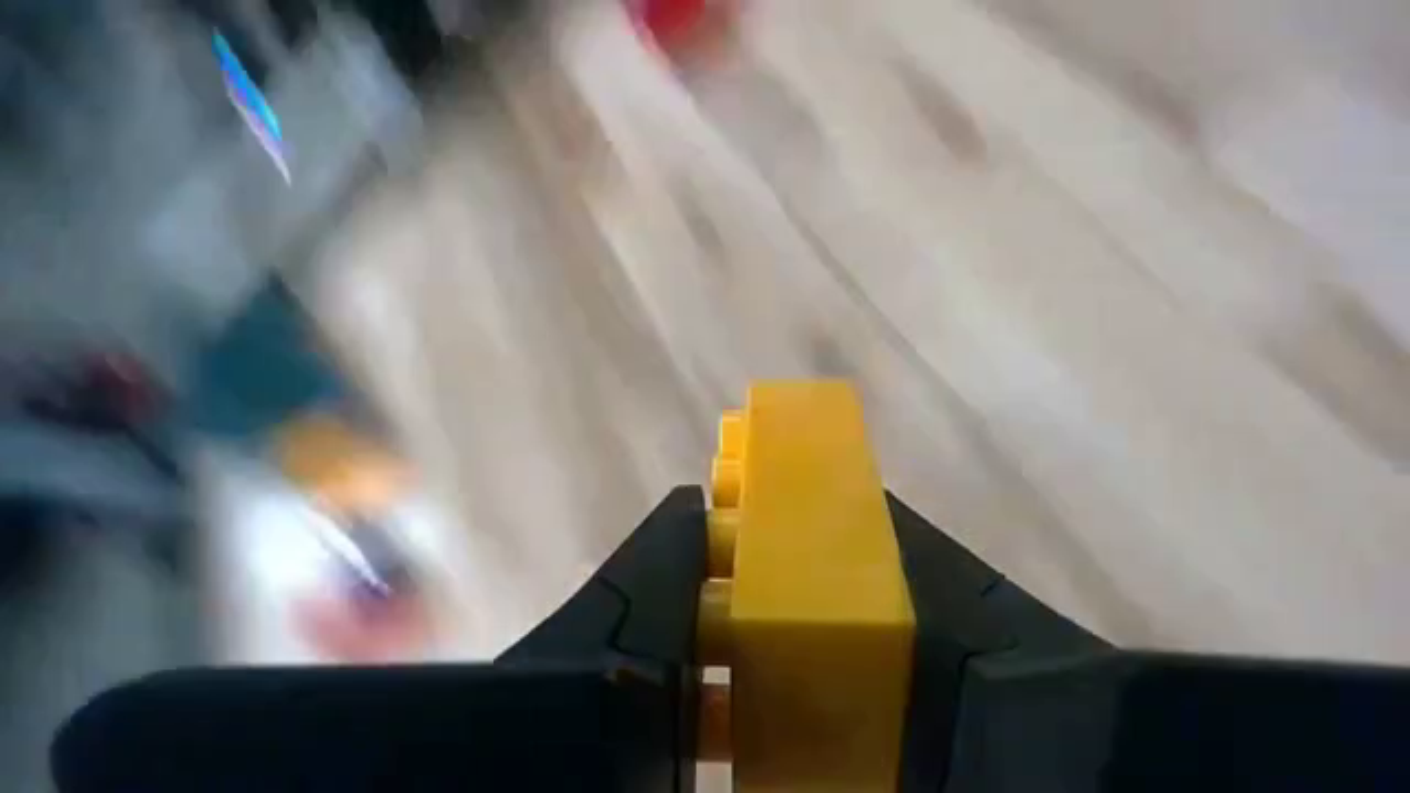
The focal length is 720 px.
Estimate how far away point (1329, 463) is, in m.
0.216
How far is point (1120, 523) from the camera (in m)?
0.241
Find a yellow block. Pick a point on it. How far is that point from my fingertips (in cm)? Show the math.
Where the fingertips would meet: pixel (775, 527), depth ≈ 11.0 cm
Yellow block: pixel (820, 606), depth ≈ 7.0 cm
Forward = object depth - fingertip depth = 7.0 - 11.0 = -4.0 cm
Right of the fingertips ≈ 0.1 cm
Down from the fingertips ≈ 0.1 cm
Straight-line distance = sqrt(forward^2 + right^2 + down^2) = sqrt((-4.0)^2 + 0.1^2 + 0.1^2) = 4.0 cm
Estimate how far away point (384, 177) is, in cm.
58.3
